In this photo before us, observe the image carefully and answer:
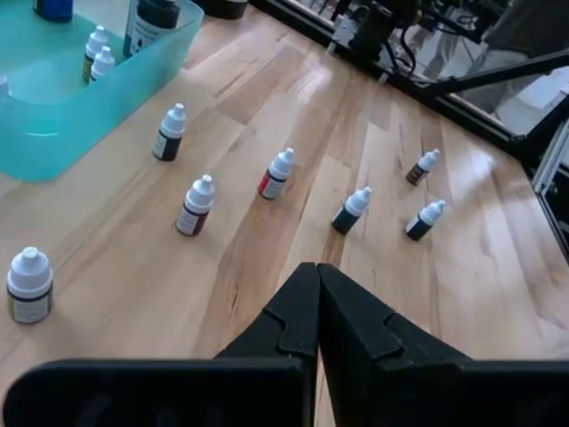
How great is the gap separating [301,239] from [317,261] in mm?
23

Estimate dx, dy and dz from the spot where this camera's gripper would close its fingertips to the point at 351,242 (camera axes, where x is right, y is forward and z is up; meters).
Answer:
(0.048, 0.230, -0.005)

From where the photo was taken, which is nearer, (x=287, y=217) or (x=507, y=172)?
(x=287, y=217)

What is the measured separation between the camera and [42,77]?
31.7 cm

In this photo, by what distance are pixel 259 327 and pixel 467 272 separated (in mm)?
373

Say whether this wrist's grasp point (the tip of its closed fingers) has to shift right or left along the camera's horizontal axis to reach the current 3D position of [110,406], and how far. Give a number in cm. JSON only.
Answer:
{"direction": "left", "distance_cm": 2.7}

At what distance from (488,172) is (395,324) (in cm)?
61.7

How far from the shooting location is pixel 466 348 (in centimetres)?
30.9

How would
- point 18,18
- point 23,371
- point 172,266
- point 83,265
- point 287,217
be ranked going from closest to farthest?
point 23,371, point 83,265, point 172,266, point 287,217, point 18,18

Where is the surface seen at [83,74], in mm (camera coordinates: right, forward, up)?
(-179, 341, 124)

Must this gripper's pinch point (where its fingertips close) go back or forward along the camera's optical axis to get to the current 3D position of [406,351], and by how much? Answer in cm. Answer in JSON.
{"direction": "back", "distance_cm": 5.0}

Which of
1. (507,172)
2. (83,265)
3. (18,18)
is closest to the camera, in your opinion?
(83,265)

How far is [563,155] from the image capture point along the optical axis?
0.656 meters

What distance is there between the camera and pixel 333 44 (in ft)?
2.187

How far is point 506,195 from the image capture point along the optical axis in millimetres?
569

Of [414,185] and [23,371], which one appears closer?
[23,371]

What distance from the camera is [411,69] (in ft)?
2.306

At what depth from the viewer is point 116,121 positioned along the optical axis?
0.312 meters

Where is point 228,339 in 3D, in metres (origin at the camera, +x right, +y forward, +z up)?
(-0.034, 0.228, -0.075)

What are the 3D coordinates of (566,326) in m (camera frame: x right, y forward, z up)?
(0.293, 0.393, -0.118)

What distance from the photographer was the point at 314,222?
13.30 inches

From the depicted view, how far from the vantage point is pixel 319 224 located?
0.338 meters

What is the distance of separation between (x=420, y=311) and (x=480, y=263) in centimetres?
13.6

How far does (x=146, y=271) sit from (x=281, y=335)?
0.634ft

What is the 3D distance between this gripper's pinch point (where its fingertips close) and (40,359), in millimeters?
154

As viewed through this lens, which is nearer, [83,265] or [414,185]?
[83,265]

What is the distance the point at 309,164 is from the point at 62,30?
0.910ft
